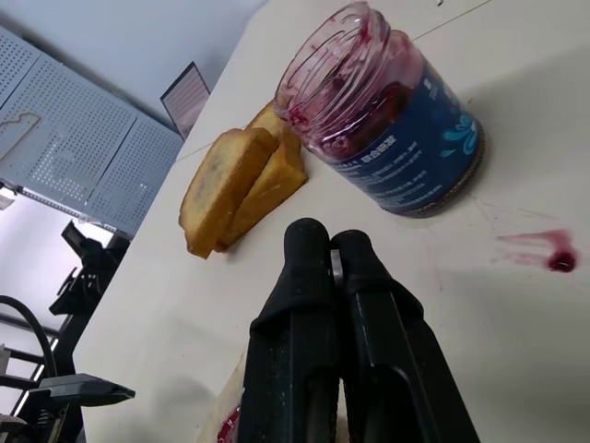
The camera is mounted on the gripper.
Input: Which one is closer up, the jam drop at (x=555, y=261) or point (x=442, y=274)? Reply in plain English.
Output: Measured from the camera, the closer of the jam drop at (x=555, y=261) and point (x=442, y=274) is the jam drop at (x=555, y=261).
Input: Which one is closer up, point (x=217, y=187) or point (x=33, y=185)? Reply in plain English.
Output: Measured from the camera, the closer of point (x=217, y=187) and point (x=33, y=185) is point (x=217, y=187).
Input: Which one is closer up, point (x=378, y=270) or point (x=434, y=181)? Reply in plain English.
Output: Measured from the camera, the closer of point (x=378, y=270) and point (x=434, y=181) is point (x=378, y=270).
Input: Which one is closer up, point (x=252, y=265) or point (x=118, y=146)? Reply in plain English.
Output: Measured from the camera, the closer of point (x=252, y=265) and point (x=118, y=146) is point (x=252, y=265).
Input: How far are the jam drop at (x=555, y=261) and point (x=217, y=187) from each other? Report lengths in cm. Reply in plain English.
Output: The distance separating the jam drop at (x=555, y=261) and point (x=217, y=187) is roughly 23.5 centimetres.
